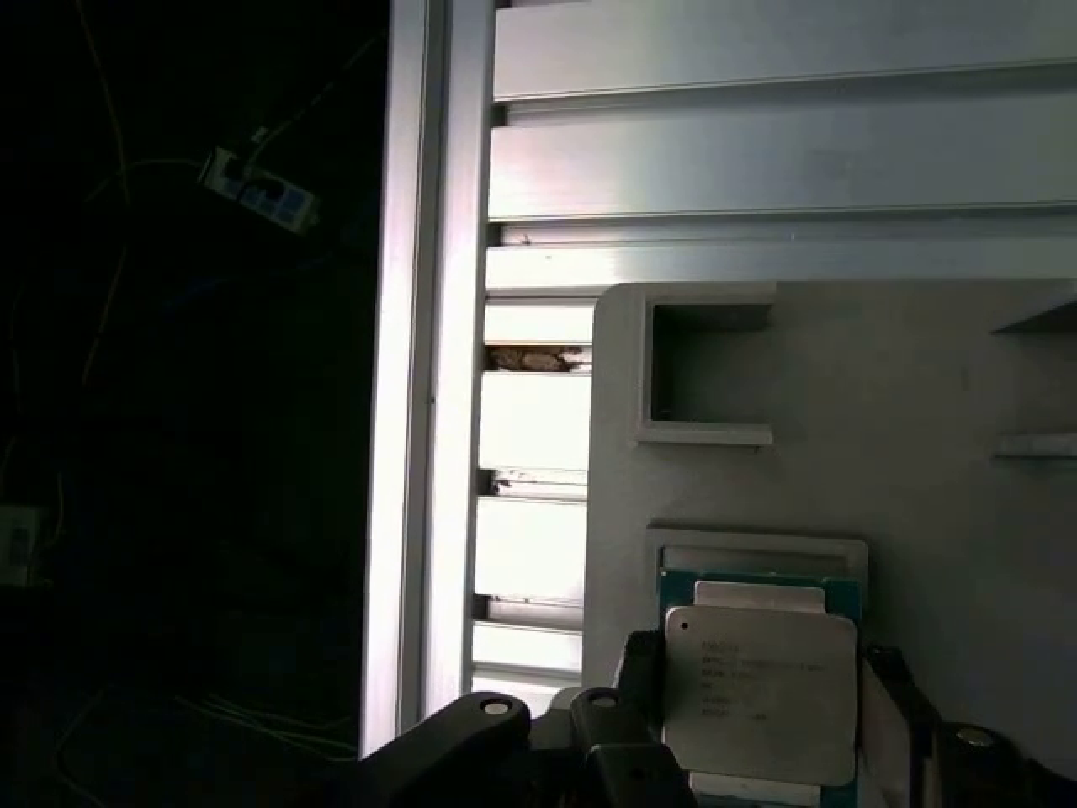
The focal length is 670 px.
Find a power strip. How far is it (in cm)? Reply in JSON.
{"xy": [290, 206], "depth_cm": 107.3}
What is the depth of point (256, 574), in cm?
105.6
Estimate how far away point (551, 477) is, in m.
0.203
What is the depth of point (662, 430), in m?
0.160
